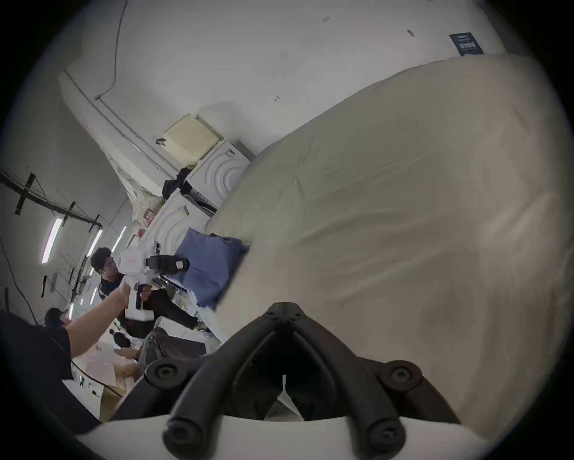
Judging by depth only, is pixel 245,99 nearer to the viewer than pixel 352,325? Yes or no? No.
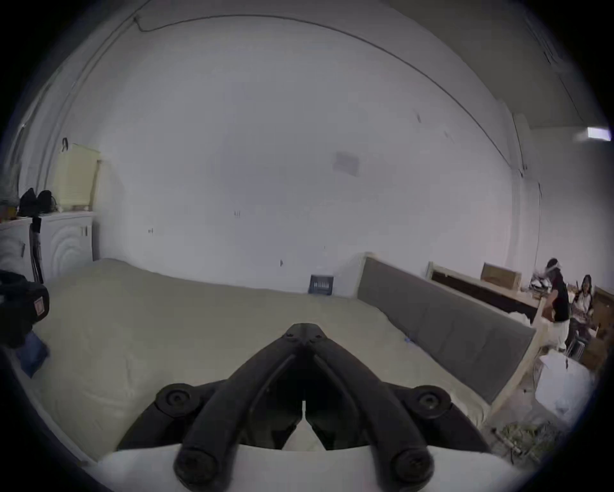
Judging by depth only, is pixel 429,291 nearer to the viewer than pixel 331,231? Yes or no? Yes.
